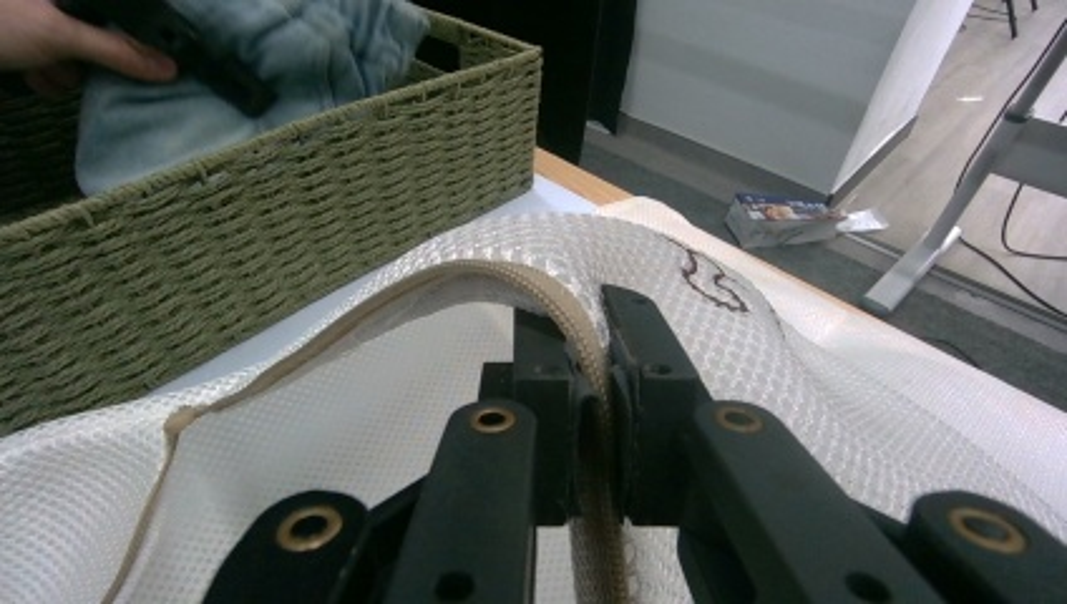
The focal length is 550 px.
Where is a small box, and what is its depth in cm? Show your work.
Position in the image: (768, 220)
Opposite edges: (726, 221), (836, 221)
Span in the image = 836 - 726 = 110 px
Physical span ≈ 29.8 cm
Depth = focal length * physical span / span in the image = 550 * 29.8 / 110 = 149.0 cm
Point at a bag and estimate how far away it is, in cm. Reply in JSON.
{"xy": [142, 481], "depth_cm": 22.3}
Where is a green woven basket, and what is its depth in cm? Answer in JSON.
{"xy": [154, 270], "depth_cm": 28.0}
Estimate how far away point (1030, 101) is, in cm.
119.7
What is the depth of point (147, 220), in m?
0.27
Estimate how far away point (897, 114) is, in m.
1.67
